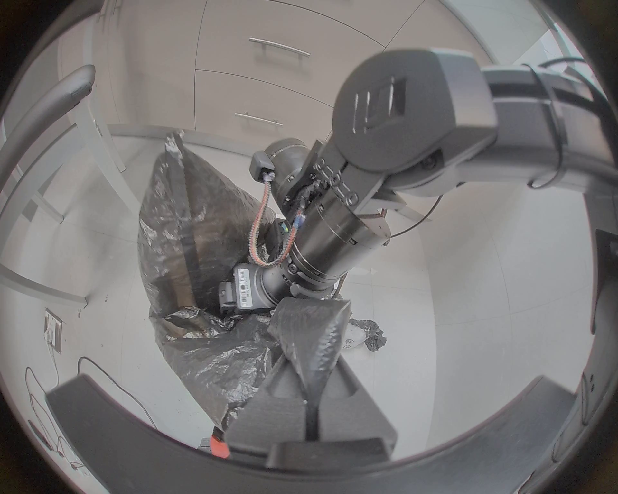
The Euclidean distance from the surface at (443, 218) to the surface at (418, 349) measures 70cm.
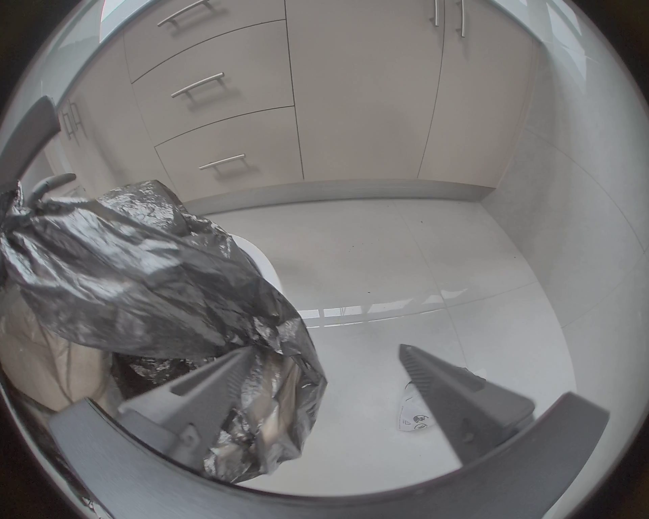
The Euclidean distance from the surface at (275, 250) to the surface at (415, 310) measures 39cm.
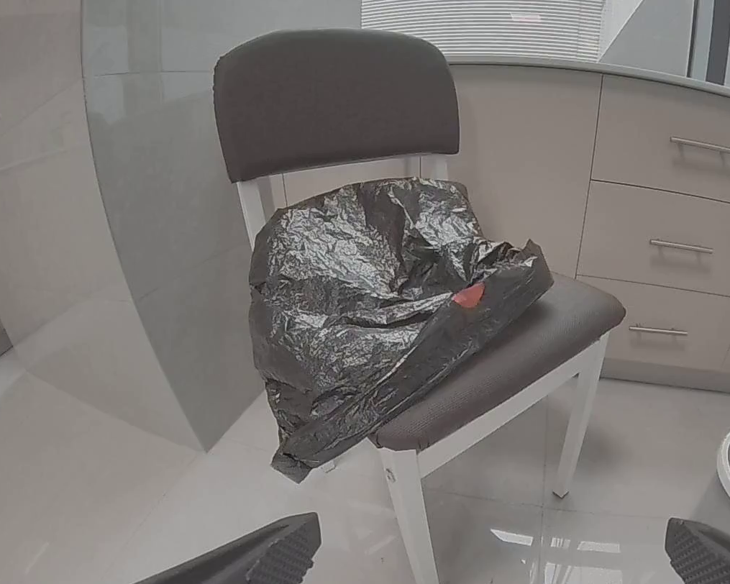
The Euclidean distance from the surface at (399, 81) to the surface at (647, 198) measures 55cm.
